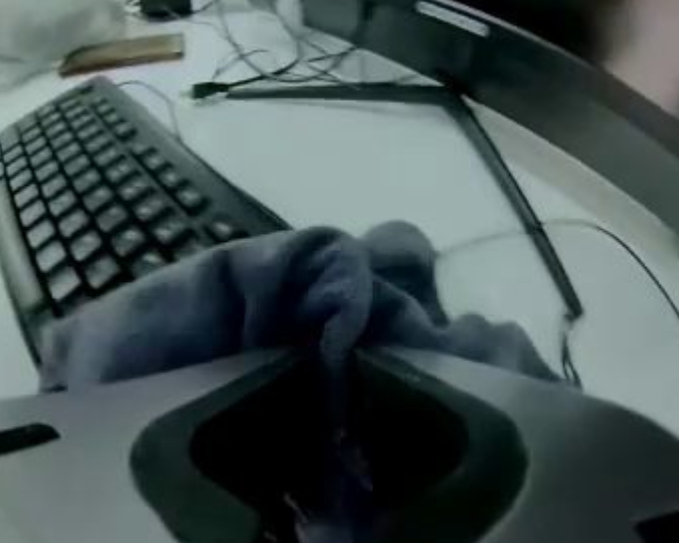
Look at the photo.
Question: How far away from the viewer does the black keyboard at (103,195) sit?
[A] 28 centimeters
[B] 14 centimeters
Answer: B

Question: Report the depth value at point (445,103).
[A] 24 centimeters
[B] 111 centimeters
[C] 11 centimeters
[D] 52 centimeters
Answer: A

Question: Which object, point (299,31) or point (69,67), has more distance to the camera?
[A] point (69,67)
[B] point (299,31)
Answer: B

Question: point (615,261) further than 8.5 centimeters from cam
[A] No
[B] Yes
Answer: B

Question: Depth-wise, point (385,215) or point (411,149): which comes first?
[A] point (385,215)
[B] point (411,149)
Answer: A

Question: Please tell me the depth of point (185,235) as seen from the camera.
[A] 28 centimeters
[B] 20 centimeters
[C] 14 centimeters
Answer: C

Question: Find the real distance, not the image one, between point (411,149) and the black keyboard at (103,195).
[A] 22 centimeters
[B] 11 centimeters
[C] 15 centimeters
Answer: A

Question: How far are point (185,235) and point (69,67) from each other?
[A] 65 centimeters
[B] 32 centimeters
Answer: B

